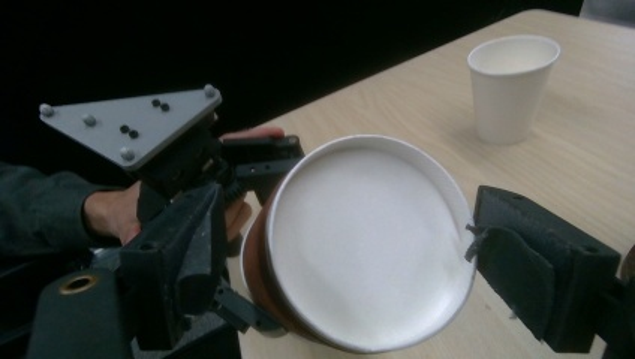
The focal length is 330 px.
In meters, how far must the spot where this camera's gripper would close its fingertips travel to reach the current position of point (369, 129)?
0.33

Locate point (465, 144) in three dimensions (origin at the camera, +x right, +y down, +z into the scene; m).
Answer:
(0.167, -0.039, 0.365)

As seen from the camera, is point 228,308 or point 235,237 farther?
point 235,237

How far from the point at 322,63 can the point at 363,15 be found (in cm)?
14.4

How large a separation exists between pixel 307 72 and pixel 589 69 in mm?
535

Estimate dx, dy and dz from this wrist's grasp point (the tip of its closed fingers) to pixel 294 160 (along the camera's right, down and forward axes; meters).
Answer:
(-0.024, -0.019, 0.104)

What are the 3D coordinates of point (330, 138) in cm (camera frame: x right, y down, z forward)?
(1.8, -5.5, 43.9)

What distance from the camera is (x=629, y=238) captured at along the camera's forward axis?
9.66 inches

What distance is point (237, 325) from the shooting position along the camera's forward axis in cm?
16.6

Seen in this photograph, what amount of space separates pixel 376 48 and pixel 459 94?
442mm

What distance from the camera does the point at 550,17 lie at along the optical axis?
52.1cm

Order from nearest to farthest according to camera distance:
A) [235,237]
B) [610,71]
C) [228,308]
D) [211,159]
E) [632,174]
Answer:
1. [228,308]
2. [211,159]
3. [235,237]
4. [632,174]
5. [610,71]

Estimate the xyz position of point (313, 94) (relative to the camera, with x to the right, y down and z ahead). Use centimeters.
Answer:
(-0.8, -21.1, 81.4)

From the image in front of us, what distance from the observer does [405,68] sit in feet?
1.73

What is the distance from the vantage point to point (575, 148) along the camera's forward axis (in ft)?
1.05

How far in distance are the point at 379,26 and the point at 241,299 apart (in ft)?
2.58

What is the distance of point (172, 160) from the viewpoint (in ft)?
0.61

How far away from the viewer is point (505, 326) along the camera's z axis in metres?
0.23

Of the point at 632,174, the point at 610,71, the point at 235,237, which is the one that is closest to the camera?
the point at 235,237

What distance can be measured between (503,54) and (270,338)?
356mm

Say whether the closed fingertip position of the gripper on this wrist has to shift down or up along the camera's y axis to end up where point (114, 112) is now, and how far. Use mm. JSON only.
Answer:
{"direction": "up", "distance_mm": 41}

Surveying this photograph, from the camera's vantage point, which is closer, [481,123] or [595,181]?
[595,181]

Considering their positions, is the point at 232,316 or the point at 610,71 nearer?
the point at 232,316

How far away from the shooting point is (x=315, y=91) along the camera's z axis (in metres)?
0.81

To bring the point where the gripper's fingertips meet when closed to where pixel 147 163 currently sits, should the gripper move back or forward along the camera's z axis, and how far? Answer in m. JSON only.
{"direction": "forward", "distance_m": 0.062}

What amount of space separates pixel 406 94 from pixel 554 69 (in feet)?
0.62

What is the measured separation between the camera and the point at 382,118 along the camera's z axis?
0.44 metres
